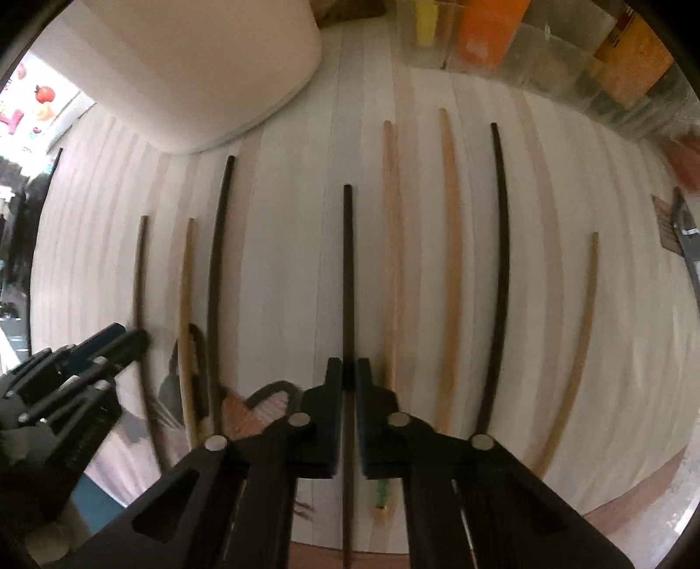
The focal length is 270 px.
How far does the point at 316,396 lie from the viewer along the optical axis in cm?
9.2

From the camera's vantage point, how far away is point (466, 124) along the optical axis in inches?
4.47

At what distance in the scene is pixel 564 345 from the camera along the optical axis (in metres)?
0.104

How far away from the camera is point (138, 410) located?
0.438 ft

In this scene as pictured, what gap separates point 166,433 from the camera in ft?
0.425

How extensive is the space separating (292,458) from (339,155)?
0.129 meters

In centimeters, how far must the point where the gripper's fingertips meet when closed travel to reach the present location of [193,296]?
9.2

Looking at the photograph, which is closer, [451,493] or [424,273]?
[451,493]

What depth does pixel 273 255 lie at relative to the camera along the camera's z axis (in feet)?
0.404

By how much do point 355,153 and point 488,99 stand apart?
9.3 cm

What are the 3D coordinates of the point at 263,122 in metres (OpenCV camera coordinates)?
(-0.050, -0.102, 0.129)

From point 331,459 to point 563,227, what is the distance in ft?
0.489

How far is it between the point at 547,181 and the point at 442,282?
88mm

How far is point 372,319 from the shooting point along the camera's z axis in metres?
0.116

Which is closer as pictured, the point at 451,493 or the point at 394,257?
the point at 451,493

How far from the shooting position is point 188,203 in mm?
132

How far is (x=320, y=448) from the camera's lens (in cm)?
7.0

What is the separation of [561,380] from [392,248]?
4.49 inches

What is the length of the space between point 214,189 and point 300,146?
5.4 centimetres

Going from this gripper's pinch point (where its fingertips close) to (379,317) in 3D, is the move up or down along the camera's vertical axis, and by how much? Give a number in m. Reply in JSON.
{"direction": "up", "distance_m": 0.027}

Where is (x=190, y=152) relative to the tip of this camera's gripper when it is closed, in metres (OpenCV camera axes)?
(-0.102, -0.128, 0.004)

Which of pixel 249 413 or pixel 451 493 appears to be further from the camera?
pixel 249 413

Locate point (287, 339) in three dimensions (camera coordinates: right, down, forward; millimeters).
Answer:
(-28, 20, 121)

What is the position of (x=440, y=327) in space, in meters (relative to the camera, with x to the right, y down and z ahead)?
(0.040, 0.013, 0.112)

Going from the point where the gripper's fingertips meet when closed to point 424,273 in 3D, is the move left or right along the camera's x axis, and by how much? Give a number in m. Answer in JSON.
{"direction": "right", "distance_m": 0.032}
